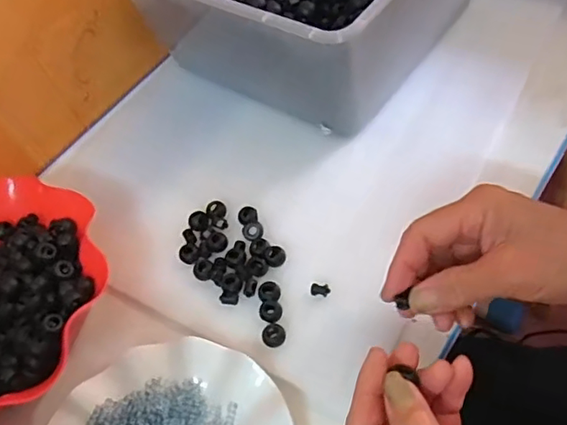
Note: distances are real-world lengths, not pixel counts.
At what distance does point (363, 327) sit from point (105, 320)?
21.5cm

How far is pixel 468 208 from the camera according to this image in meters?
0.31

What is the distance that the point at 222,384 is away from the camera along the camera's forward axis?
403mm

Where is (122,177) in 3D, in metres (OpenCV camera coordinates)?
(-0.157, -0.034, 0.546)

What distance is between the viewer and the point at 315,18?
1.480ft

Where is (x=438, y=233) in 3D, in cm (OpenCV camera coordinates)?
(9.1, 1.2, 31.7)

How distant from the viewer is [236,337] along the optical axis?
42.6 cm

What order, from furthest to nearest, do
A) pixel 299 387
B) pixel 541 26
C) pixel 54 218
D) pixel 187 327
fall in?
pixel 541 26, pixel 54 218, pixel 187 327, pixel 299 387

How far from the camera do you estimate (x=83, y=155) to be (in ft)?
1.89

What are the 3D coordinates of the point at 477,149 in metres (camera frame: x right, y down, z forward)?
(0.175, -0.057, 0.487)

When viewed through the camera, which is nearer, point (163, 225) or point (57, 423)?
point (57, 423)

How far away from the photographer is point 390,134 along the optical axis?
0.49m

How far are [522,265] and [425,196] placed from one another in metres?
0.18

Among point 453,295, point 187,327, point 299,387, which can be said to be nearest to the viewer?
point 453,295

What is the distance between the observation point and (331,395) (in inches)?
15.46

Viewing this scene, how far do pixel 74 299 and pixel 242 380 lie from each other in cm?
14.2

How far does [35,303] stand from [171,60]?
32.5cm

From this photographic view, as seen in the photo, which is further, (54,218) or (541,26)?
(541,26)

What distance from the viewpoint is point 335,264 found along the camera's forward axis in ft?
1.46

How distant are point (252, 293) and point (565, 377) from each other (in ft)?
0.90

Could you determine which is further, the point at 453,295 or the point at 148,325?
the point at 148,325

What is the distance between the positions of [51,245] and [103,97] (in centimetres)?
22.1

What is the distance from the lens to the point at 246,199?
49.7 cm
